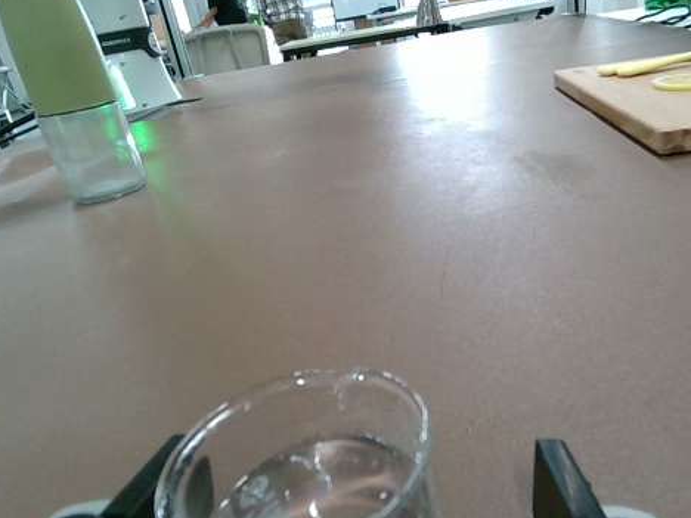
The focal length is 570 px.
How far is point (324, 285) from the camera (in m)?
0.290
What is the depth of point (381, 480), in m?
0.159
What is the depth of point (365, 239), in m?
0.338
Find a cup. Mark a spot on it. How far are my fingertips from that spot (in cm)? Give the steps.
Where the fingertips would meet: pixel (373, 449), depth ~ 16.4 cm
Cup: pixel (297, 490), depth ~ 15.8 cm
Forward = object depth - fingertip depth = 15.8 - 16.4 = -0.6 cm
Right of the fingertips ~ -2.1 cm
Down from the fingertips ~ 1.0 cm
Straight-line distance = sqrt(forward**2 + right**2 + down**2) = sqrt((-0.6)**2 + (-2.1)**2 + 1.0**2) = 2.4 cm
